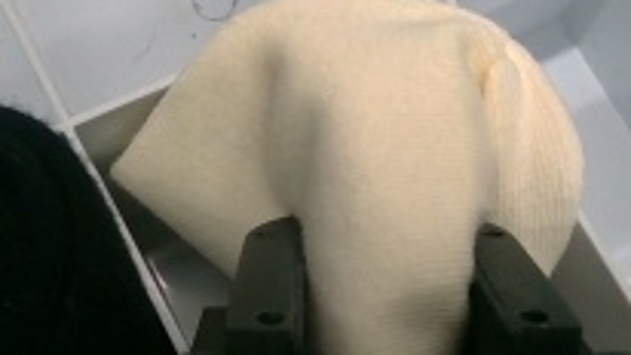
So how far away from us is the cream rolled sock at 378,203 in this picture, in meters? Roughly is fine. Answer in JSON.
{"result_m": 0.07}
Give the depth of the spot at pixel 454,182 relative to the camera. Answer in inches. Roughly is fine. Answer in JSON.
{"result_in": 3}
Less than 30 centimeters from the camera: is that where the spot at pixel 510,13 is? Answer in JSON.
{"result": true}
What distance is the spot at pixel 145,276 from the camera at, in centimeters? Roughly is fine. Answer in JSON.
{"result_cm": 8}
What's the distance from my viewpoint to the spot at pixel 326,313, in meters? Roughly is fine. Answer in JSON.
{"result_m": 0.07}
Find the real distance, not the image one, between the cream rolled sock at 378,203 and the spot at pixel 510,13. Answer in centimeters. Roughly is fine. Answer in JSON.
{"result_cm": 9}
